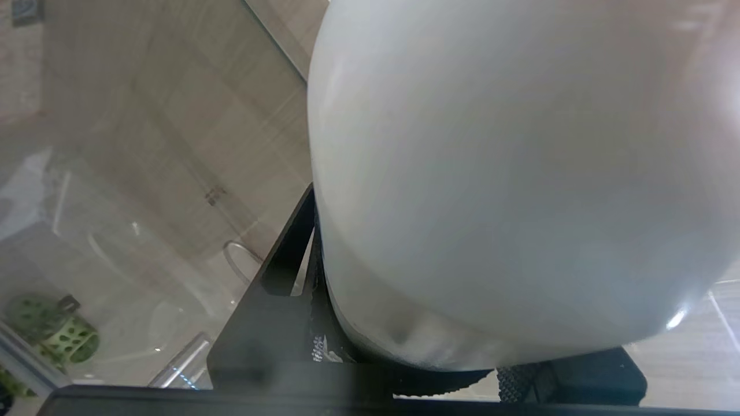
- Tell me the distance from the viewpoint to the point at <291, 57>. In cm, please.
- Depth: 62.5 cm.
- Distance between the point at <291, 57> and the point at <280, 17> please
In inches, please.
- Around 2.5 in, point to point.
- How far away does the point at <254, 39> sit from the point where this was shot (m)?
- Around 0.614 m.
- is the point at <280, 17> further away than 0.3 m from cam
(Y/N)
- Y
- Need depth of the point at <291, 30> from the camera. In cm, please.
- 60.1 cm from the camera.
